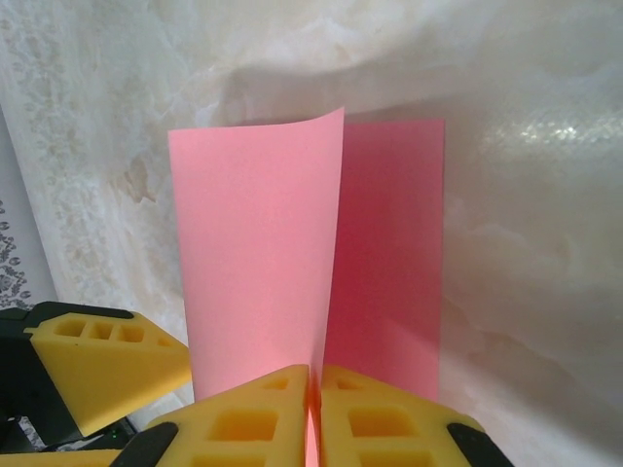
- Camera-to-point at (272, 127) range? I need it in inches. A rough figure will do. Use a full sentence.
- Relative to the camera, the point at (272, 127) sits at a depth of 5 inches.
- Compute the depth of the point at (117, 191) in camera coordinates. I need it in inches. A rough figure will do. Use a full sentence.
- From where the picture was taken, the point at (117, 191) is about 10 inches away.
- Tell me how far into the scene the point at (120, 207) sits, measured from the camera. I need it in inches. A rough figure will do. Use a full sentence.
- The distance between the lens and the point at (120, 207) is 10 inches.
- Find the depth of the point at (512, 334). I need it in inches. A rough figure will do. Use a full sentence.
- Measured from the camera, the point at (512, 334) is 3 inches away.
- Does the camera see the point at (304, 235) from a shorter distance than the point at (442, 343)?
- no
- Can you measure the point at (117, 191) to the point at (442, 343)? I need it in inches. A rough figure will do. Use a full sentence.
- The distance separating the point at (117, 191) and the point at (442, 343) is roughly 9 inches.
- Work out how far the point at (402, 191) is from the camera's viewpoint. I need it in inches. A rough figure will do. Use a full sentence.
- Looking through the camera, the point at (402, 191) is about 4 inches away.
